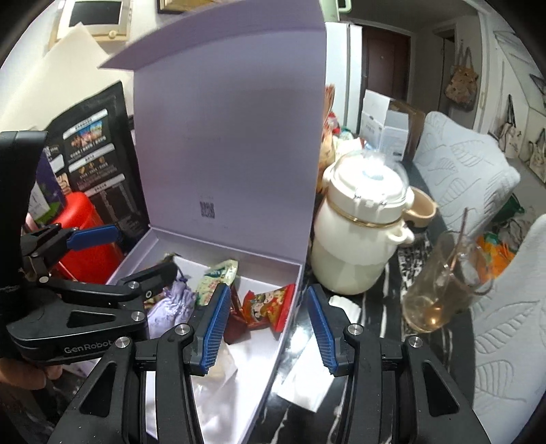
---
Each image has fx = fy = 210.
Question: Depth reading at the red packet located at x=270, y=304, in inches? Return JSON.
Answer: {"answer_in": 7.8}

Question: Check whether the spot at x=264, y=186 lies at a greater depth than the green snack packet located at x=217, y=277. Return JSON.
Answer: {"answer": false}

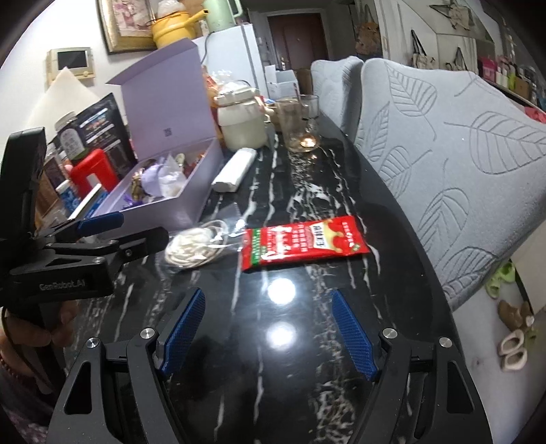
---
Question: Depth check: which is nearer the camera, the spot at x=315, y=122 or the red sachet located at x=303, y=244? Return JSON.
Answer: {"answer": "red sachet located at x=303, y=244"}

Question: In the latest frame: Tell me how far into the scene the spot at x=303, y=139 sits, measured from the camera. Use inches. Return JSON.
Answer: {"answer_in": 15.0}

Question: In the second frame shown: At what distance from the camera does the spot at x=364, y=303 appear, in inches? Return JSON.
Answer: {"answer_in": 6.7}

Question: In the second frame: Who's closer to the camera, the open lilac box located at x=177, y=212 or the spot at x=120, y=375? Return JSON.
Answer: {"answer": "spot at x=120, y=375"}

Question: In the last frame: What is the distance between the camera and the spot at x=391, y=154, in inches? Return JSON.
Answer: {"answer_in": 12.6}

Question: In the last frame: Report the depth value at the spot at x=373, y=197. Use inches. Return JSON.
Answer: {"answer_in": 10.6}

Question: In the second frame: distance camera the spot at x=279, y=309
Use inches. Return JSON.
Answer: {"answer_in": 7.2}

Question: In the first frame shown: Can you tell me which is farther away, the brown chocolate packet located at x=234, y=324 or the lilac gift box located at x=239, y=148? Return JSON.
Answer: {"answer": "brown chocolate packet"}

